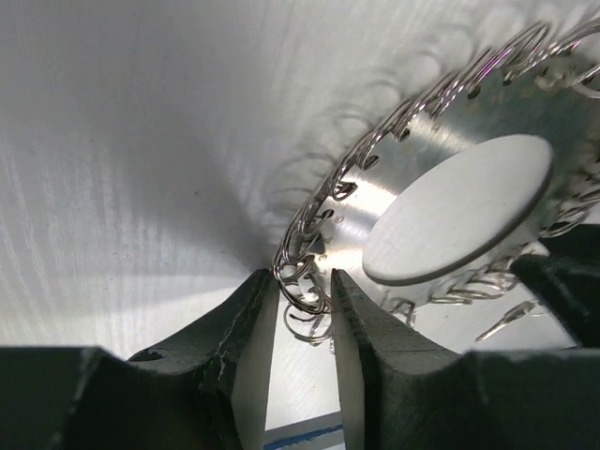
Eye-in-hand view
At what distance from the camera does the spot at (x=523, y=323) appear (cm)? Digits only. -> 29.9
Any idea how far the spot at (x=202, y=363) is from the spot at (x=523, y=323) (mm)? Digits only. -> 302
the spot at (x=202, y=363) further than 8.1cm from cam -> no
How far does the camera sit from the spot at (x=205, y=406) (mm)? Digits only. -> 54
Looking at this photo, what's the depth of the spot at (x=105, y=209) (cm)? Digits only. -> 9.3
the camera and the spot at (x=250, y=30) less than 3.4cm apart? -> no
